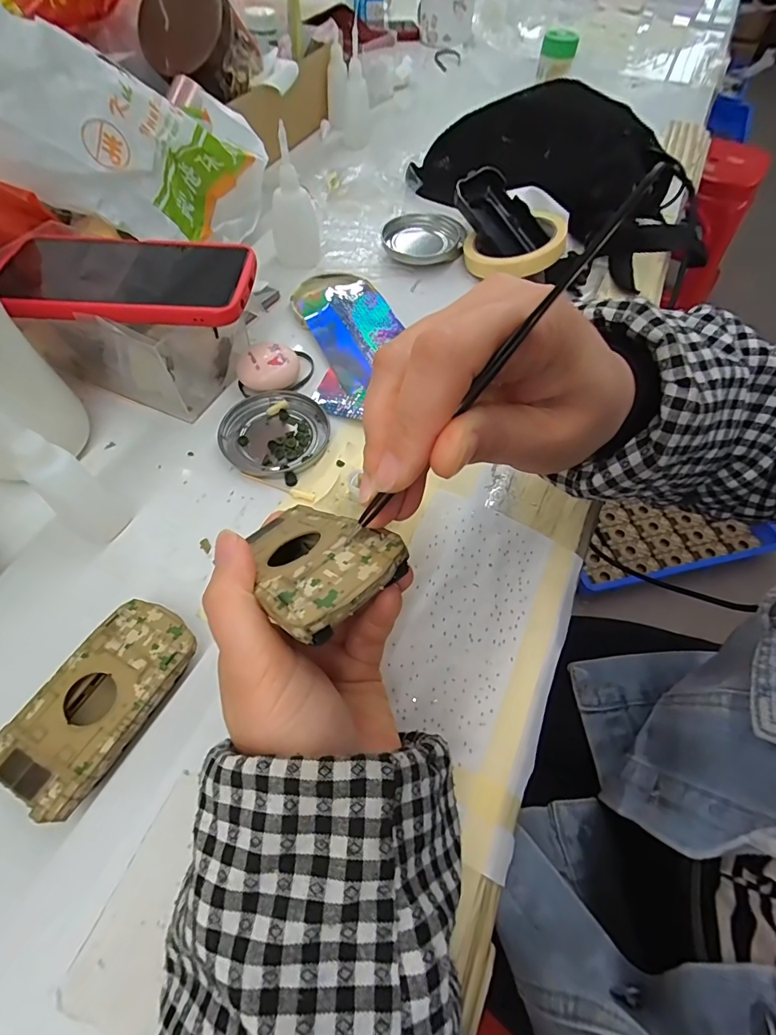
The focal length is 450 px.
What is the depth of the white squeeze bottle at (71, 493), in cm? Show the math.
Edges: (15, 440), (118, 536)
Physical size ≈ 8.3 cm
Size in the image = √((118 − 15)² + (536 − 440)²) = 141 px
Depth = focal length × physical size / size in the image = 450 × 8.3 / 141 = 26.5 cm
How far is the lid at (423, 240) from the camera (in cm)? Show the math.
Edges: (381, 236), (466, 236)
Physical size ≈ 8.9 cm
Size in the image = 466 − 381 = 85 px
Depth = focal length × physical size / size in the image = 450 × 8.9 / 85 = 47.1 cm
